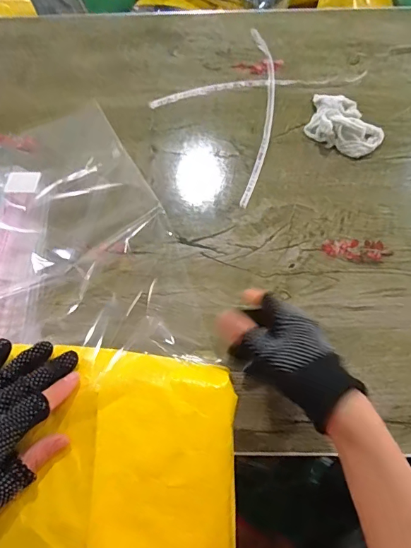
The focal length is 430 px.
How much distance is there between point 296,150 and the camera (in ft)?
1.781

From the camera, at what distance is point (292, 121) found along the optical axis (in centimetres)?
56.1

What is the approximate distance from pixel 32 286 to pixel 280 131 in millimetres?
354

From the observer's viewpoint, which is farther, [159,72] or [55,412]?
[159,72]

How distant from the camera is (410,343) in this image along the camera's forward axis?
0.451 metres

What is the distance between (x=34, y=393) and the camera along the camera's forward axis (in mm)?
321

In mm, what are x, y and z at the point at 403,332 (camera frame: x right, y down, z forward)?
(204, 62, 455)

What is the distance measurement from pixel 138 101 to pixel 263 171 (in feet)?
0.623

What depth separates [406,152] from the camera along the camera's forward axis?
1.801 ft

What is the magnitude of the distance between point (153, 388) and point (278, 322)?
121 millimetres

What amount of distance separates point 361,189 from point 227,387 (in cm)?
30.6

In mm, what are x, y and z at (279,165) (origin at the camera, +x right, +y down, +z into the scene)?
(88, -129, 535)

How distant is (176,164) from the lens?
1.749 feet

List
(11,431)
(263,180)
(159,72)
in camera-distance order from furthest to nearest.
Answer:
(159,72) → (263,180) → (11,431)

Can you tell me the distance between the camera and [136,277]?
0.467m

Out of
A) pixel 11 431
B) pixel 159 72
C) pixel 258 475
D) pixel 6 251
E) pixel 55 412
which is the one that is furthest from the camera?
pixel 258 475

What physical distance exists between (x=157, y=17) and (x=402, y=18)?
341mm

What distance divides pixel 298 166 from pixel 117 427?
0.370 m

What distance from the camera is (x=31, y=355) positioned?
1.156 feet

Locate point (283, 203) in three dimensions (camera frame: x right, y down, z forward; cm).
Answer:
(9.0, -8.2, 51.6)

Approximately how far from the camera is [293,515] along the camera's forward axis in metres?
0.734

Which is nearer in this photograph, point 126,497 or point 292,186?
point 126,497
